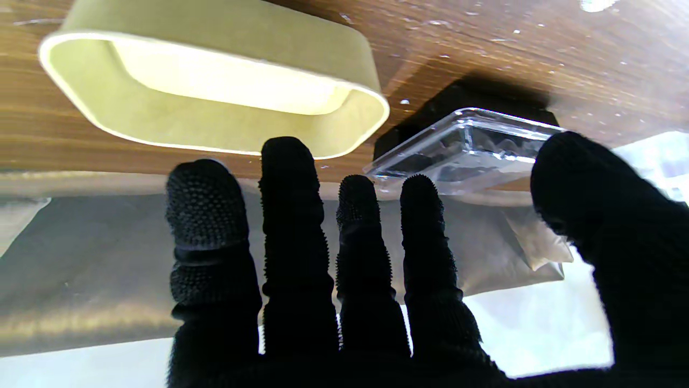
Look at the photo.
Prompt: Camera-wise, the black container seen at (x=463, y=145) or the spot at pixel (x=98, y=326), which is closer?
Response: The black container seen at (x=463, y=145) is closest.

Prompt: Is the tub seen at (x=215, y=97) located more distant from the camera compared to the spot at pixel (x=101, y=265)?
Response: no

Prompt: What depth does the camera see the spot at pixel (x=463, y=18) at?
Response: Close to 16.5 cm.

Prompt: Which is more close to camera, the spot at pixel (x=254, y=40) or the spot at pixel (x=471, y=145)?
Response: The spot at pixel (x=254, y=40) is closest.

Prompt: Tell me how far into the scene the spot at pixel (x=160, y=115) sits, measured from the camera.
Response: 20.2 cm or so.

